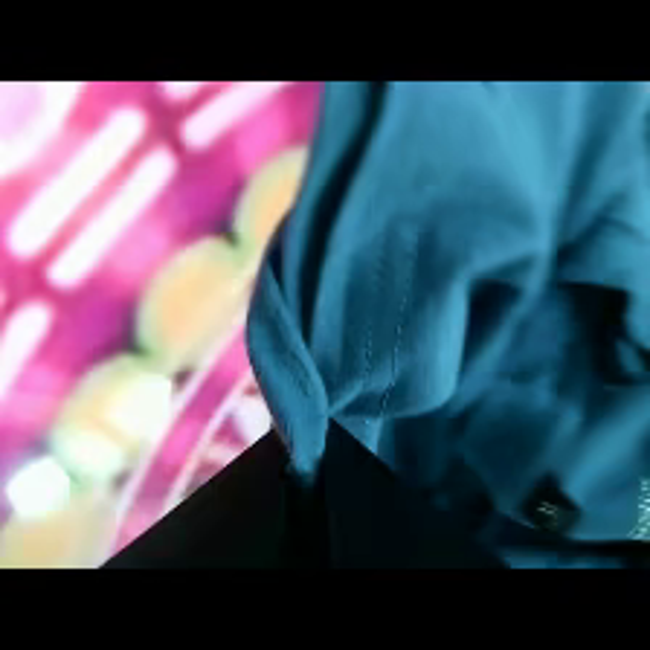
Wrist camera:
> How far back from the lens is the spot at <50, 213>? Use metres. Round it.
0.16
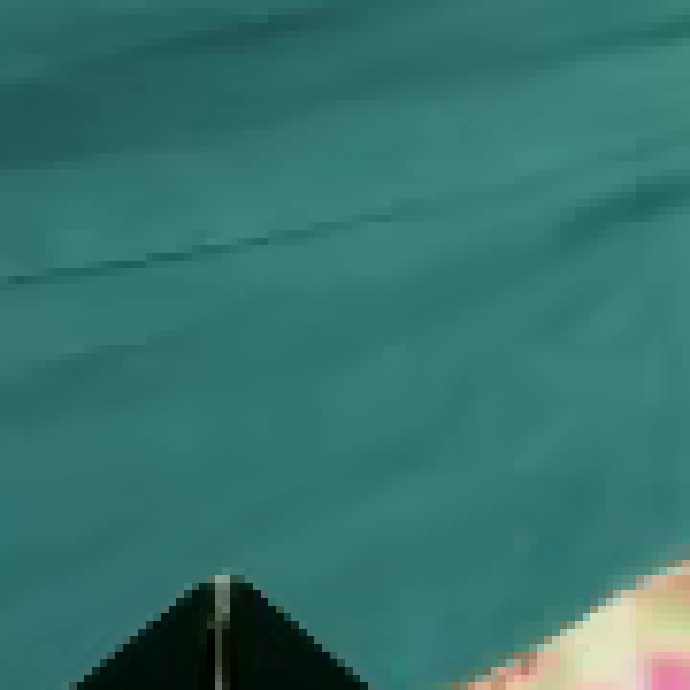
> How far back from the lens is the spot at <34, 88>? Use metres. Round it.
0.35
